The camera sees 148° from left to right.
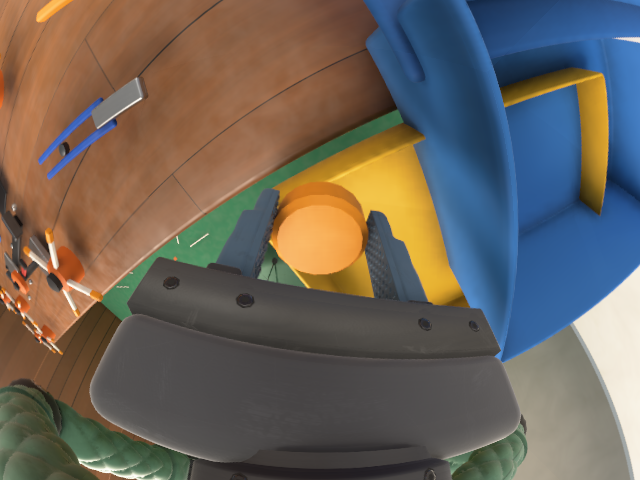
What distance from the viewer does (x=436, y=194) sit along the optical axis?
24.8 centimetres

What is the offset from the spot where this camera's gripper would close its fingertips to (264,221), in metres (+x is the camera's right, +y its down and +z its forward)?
(-0.027, 0.008, -0.039)

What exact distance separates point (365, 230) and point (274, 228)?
0.051m

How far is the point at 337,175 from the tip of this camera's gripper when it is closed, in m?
0.073

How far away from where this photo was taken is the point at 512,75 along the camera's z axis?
7.08 inches

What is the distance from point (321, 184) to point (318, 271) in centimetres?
5.2

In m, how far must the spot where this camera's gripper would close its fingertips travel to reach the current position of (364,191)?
0.152

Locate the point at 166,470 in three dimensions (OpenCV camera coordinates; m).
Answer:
(-0.369, 0.554, 0.323)

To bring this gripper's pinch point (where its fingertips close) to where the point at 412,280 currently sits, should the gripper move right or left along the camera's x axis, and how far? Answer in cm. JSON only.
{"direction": "right", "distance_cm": 3.8}

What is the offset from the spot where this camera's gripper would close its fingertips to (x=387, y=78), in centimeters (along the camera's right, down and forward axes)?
(6.2, -13.6, 4.1)

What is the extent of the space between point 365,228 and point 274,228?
5.1 centimetres

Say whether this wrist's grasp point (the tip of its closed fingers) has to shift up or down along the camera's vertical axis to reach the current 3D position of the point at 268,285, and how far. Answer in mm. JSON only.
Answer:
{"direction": "down", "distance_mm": 29}

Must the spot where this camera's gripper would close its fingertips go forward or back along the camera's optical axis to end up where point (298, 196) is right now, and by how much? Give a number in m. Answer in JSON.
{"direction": "back", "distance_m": 0.023}

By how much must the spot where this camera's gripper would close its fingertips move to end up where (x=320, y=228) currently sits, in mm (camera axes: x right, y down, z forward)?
(-1, 10, -19)

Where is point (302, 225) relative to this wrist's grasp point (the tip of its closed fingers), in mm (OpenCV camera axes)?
(-11, 9, -20)

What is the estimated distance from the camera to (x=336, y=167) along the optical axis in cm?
22.6

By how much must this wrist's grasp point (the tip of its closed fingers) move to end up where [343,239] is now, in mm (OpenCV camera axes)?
(11, 16, -15)

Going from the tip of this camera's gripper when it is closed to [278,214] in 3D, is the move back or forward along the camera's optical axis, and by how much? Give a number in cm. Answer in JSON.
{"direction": "back", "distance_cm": 2.0}

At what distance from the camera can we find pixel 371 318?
0.207 feet

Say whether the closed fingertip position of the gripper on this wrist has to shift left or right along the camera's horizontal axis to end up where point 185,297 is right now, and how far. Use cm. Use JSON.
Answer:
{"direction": "left", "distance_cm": 3.5}
